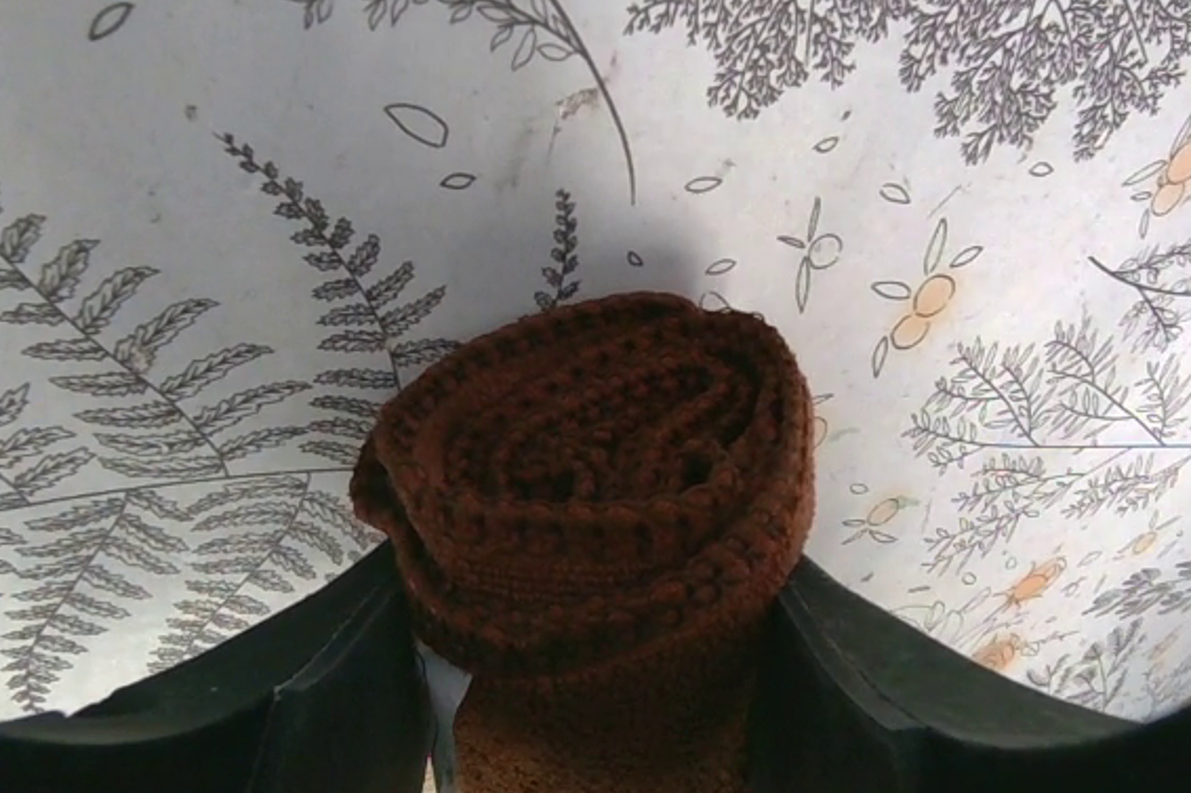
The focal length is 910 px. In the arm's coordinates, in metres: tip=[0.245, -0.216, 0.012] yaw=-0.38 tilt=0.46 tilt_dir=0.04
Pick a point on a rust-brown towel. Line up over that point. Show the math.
Rust-brown towel: at (583, 480)
Where the gripper would land: (588, 529)
Error right in the picture ≈ -0.009 m
Error up in the picture ≈ 0.031 m
Picture right, in the arm's axes = (cos(yaw), sin(yaw)) = (cos(-0.38), sin(-0.38)) = (0.929, -0.371)
Picture up, in the arm's axes = (-sin(yaw), cos(yaw)) = (0.371, 0.929)
Move = error right · picture right + error up · picture up = -0.009 · (0.929, -0.371) + 0.031 · (0.371, 0.929) = (0.003, 0.032) m
Goal = tip + move = (0.245, -0.216) + (0.003, 0.032) = (0.248, -0.184) m
Distance to move = √(0.003² + 0.032²) = 0.032 m
Already lined up (within 0.02 m)? 0.032 ≥ 0.02, so no
